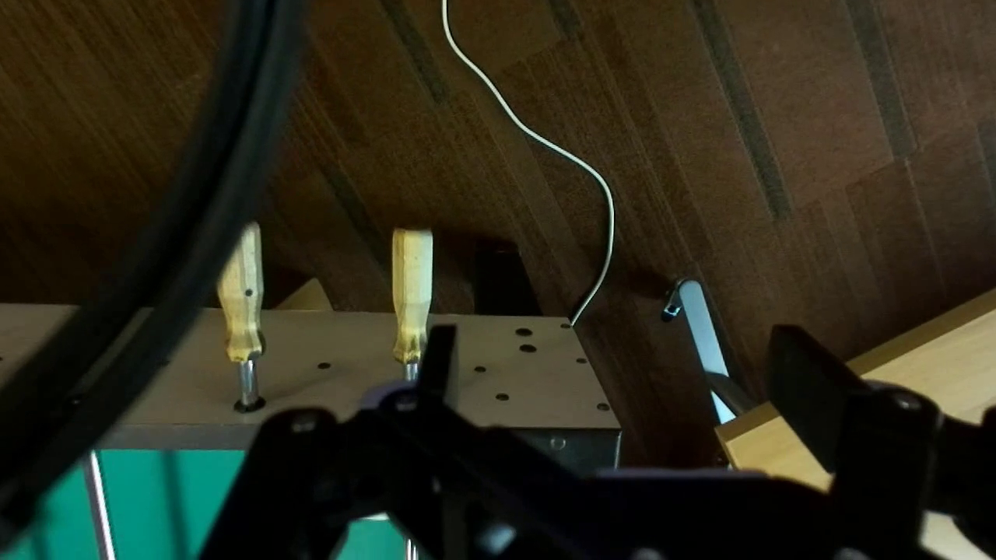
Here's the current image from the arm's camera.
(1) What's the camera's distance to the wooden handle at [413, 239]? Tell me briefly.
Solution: I'd estimate 489 mm.
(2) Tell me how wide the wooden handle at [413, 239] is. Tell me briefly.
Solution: Approximately 34 mm.
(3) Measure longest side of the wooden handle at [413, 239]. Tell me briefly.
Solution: Around 120 mm long.
